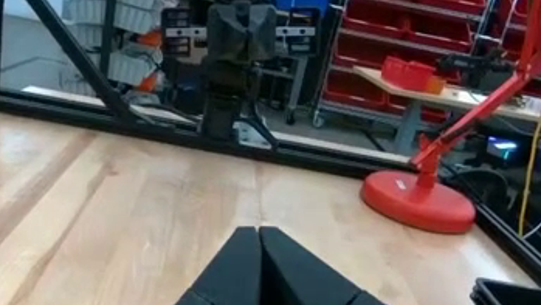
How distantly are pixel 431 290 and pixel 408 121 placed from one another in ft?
8.616

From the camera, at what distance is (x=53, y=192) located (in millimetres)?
512

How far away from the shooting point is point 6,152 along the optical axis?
581 millimetres

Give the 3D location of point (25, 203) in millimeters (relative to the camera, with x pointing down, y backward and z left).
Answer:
(51, -472, 245)

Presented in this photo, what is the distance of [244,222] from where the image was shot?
0.552m

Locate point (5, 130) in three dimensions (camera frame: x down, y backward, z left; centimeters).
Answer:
(-3.0, -64.8, 36.4)

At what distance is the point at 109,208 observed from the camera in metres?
0.508

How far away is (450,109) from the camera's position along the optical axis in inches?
104.47

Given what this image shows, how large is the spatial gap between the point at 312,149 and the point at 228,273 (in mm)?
751

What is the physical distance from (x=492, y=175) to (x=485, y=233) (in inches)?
5.74

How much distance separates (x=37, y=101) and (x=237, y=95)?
32.1 cm

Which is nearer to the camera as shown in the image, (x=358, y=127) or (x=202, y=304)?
(x=202, y=304)

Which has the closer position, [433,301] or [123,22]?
[433,301]

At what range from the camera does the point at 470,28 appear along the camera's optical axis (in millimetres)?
4549

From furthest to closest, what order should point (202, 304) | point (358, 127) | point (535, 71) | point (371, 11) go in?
point (358, 127), point (371, 11), point (535, 71), point (202, 304)

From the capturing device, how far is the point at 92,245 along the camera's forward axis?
0.432 metres

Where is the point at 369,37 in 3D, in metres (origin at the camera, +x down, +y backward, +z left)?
(-0.987, -4.479, -0.837)

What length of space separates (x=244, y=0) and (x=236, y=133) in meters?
0.249

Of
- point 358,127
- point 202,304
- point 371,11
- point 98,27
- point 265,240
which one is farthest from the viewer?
point 358,127

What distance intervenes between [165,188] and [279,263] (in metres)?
0.521

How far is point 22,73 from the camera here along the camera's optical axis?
3374 mm

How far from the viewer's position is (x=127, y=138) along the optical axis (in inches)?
28.92

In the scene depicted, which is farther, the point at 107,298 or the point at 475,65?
the point at 475,65
